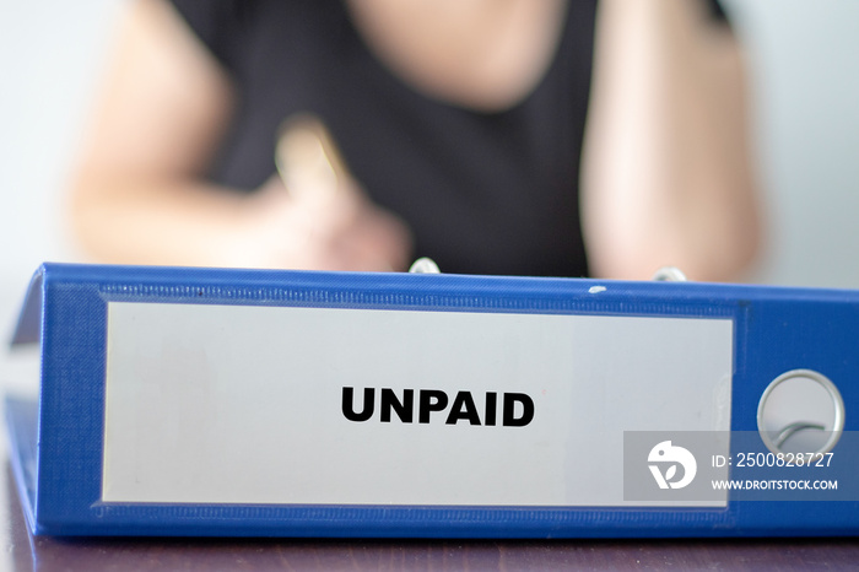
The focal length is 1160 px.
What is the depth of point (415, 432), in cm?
33.4
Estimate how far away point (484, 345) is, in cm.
33.6
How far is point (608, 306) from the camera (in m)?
0.34
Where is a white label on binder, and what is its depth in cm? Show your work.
Pixel: (396, 440)
Endpoints: (107, 410), (725, 395)
Apparent span = sqrt((725 - 107)^2 + (410 - 395)^2) = 618 px
True span ≈ 17.8 cm
Distance from the camera = focal length * true span / apparent span = 1160 * 17.8 / 618 = 33.4 cm
